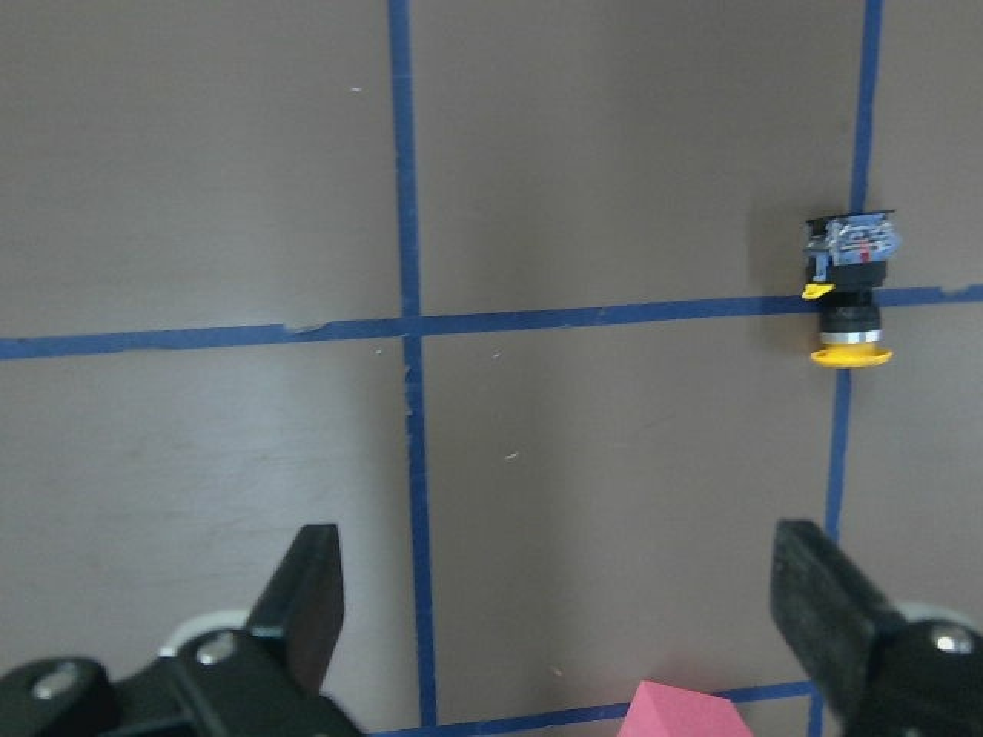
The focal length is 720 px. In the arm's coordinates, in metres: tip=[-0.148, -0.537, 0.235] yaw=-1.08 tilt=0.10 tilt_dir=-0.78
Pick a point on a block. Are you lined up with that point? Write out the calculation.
Block: at (664, 710)
Going straight down, the gripper lands at: (495, 365)
Error right in the image ≈ 0.090 m
Error up in the image ≈ -0.199 m
Image right, in the arm's axes = (cos(yaw), sin(yaw)) = (cos(-1.08), sin(-1.08)) = (0.471, -0.882)
Image up, in the arm's axes = (-sin(yaw), cos(yaw)) = (0.882, 0.471)
Move = error right × image right + error up × image up = 0.090 × (0.471, -0.882) + (-0.199) × (0.882, 0.471) = (-0.133, -0.173) m
Goal = tip + move = (-0.148, -0.537) + (-0.133, -0.173) = (-0.281, -0.710) m
Length of the move = √((-0.133)² + (-0.173)²) = 0.218 m
Lined up (within 0.02 m)? 0.218 ≥ 0.02, so no
